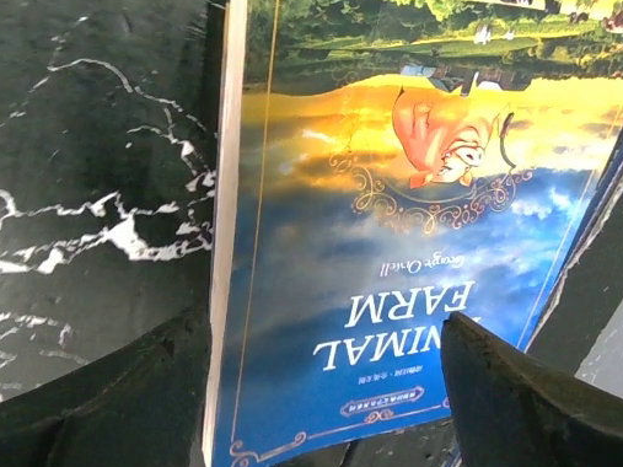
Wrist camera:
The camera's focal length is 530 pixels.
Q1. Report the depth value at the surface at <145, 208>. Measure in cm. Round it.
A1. 15

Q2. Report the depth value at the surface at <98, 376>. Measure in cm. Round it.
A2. 9

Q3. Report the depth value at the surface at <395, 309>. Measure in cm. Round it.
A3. 19

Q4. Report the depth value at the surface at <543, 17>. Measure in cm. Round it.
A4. 15

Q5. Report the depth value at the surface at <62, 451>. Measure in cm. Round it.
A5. 7

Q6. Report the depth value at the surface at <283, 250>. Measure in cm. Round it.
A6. 16

